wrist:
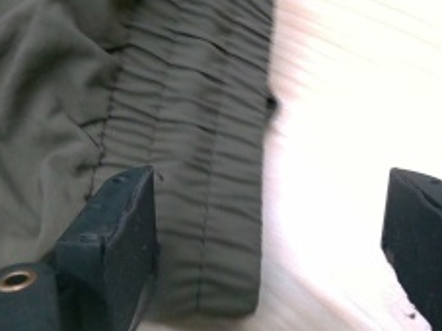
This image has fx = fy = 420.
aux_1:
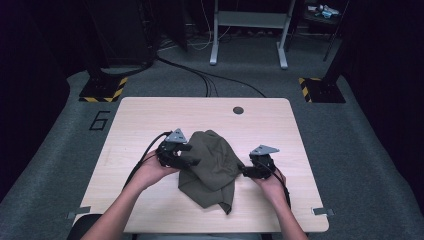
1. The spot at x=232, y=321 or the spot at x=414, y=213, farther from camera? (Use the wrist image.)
the spot at x=232, y=321
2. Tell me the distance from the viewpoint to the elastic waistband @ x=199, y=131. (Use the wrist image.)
0.115 m
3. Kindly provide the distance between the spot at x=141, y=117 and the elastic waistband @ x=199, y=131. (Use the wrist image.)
0.016 m
